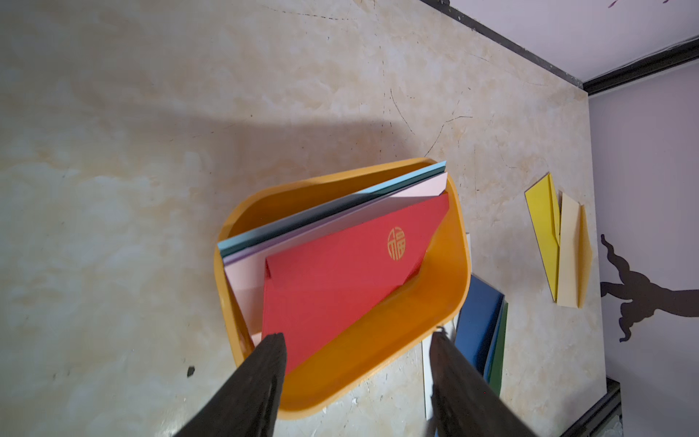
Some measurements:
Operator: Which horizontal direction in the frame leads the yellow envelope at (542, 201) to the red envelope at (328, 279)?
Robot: Left
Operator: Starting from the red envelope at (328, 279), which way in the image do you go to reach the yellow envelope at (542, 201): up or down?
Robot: Up
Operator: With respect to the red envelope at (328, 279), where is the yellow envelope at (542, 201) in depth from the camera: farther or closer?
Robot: Farther
